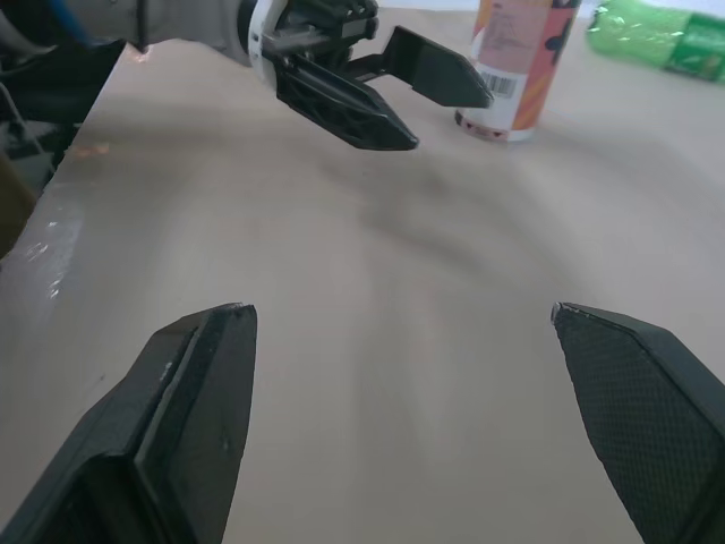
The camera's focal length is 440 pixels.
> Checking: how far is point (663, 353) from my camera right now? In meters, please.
~0.069 meters
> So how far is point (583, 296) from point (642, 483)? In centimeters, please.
~17.0 centimeters
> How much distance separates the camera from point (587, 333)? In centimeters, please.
~8.9 centimeters
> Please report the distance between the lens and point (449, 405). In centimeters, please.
~17.6 centimeters
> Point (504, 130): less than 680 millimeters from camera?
yes
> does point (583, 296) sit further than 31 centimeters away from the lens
no
